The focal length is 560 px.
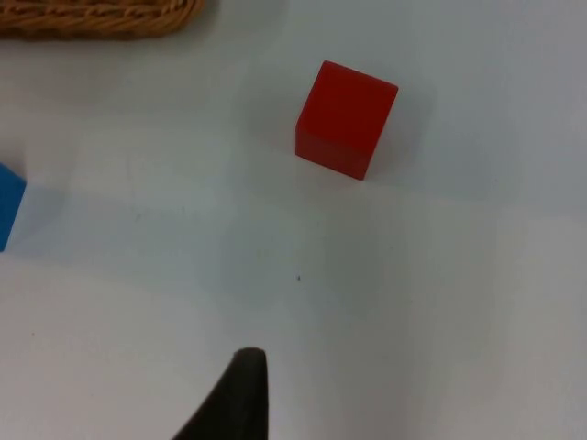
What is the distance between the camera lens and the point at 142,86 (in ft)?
1.27

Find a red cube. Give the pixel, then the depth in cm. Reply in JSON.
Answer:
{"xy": [346, 119], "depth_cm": 33.1}

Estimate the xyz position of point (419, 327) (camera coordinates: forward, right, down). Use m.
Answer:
(0.348, 0.079, 0.057)

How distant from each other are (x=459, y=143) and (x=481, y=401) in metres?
0.17

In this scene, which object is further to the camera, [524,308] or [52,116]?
[52,116]

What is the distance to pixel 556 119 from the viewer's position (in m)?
0.38

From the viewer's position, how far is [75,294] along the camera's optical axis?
1.153 feet

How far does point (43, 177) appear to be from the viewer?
0.37 m

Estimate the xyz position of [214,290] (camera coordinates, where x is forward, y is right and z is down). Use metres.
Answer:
(0.353, -0.049, 0.034)

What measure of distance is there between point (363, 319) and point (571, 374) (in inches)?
5.07

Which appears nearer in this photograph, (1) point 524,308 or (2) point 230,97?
(1) point 524,308

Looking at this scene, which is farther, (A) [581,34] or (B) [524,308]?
(A) [581,34]

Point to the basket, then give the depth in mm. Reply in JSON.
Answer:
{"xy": [101, 16], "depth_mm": 336}

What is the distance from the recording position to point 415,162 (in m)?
0.38

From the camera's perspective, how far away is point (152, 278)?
355mm

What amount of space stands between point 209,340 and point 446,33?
26.8 centimetres

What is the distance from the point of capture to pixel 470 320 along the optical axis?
349mm

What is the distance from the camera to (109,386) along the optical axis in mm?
338

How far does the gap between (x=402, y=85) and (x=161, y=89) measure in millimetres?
166
